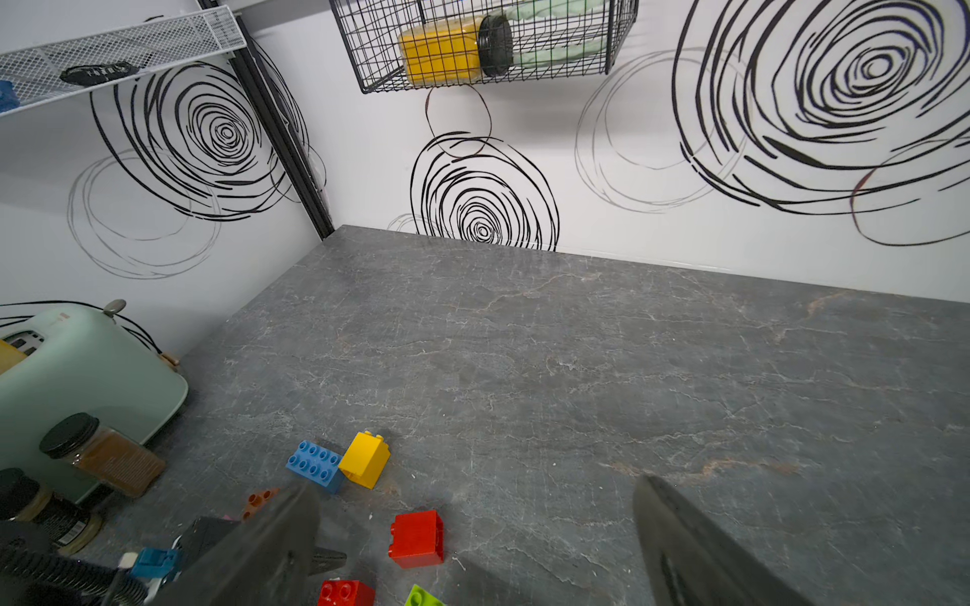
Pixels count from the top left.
Operator: Swiping the blue brick @ (x=314, y=461) toward the gripper: left or right, from the camera's view?
Robot: right
Operator: If the camera pans left, does the blue brick @ (x=314, y=461) leave the frame earlier or later than whatever is at the centre right now?
Robot: later
